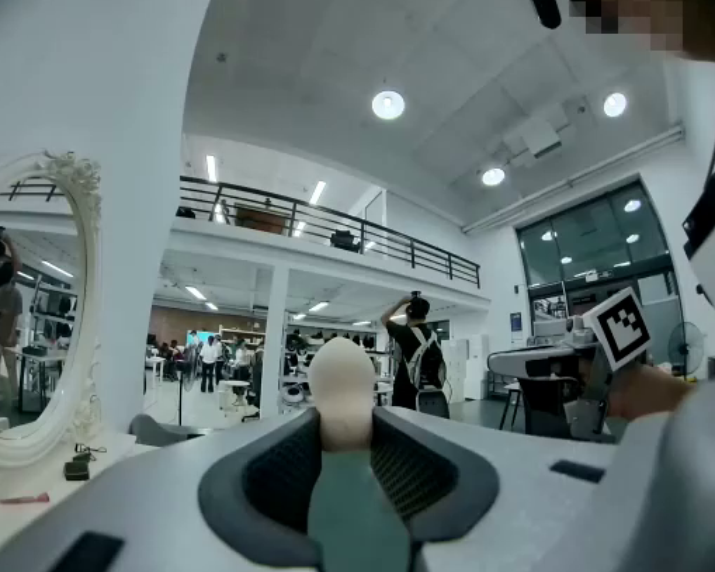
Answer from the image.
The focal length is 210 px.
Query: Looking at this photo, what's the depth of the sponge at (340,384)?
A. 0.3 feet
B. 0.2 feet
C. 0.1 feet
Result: A.
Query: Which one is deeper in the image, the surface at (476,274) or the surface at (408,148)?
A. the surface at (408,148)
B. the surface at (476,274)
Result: B.
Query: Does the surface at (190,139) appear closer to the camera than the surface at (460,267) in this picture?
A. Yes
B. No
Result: A.
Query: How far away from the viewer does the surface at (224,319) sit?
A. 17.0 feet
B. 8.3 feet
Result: A.
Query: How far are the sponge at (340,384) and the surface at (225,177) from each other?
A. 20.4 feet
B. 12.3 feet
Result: A.
